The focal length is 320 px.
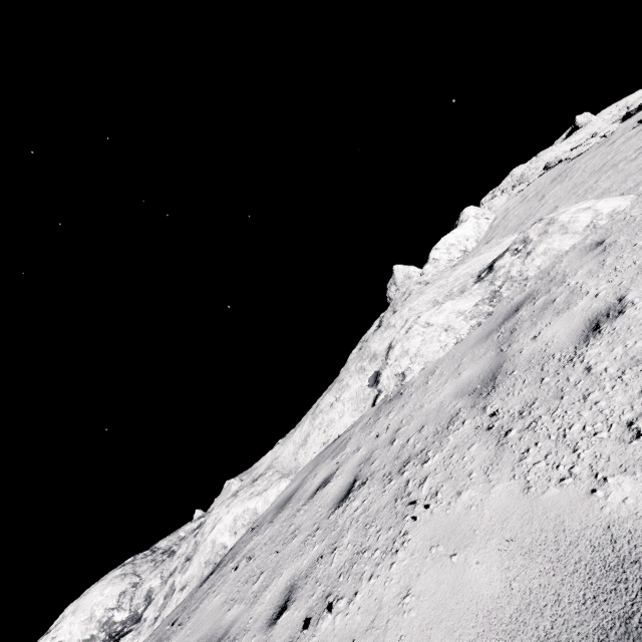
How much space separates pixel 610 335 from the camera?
2613 millimetres

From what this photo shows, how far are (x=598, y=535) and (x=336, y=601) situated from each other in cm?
190

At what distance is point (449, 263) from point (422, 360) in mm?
9870

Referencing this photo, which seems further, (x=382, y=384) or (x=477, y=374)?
(x=382, y=384)

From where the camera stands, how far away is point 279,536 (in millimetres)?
4555

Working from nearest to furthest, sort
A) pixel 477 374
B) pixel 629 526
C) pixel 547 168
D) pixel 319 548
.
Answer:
pixel 629 526 → pixel 319 548 → pixel 477 374 → pixel 547 168

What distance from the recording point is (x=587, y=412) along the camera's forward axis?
215cm

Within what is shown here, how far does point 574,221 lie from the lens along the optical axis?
551 centimetres

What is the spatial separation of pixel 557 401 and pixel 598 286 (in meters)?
1.86

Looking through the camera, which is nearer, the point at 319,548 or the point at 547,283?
the point at 319,548

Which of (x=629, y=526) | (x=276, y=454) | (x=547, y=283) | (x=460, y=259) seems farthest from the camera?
(x=460, y=259)

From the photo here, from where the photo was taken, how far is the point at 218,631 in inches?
140

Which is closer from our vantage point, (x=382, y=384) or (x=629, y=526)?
(x=629, y=526)

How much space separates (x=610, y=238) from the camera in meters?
4.35

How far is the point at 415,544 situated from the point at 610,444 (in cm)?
142

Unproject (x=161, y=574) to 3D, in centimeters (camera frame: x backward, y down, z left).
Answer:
(-798, 629, 398)

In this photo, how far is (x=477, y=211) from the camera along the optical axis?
69.8 feet

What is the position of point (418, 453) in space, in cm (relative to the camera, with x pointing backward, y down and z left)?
(-343, 142, -104)

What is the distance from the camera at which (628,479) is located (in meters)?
1.63

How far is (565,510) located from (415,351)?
4641 mm

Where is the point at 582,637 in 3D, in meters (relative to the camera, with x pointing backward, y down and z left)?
(-1.28, 1.26, -1.04)

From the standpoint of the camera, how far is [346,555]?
288 centimetres

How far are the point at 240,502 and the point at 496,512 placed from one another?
6.98 m
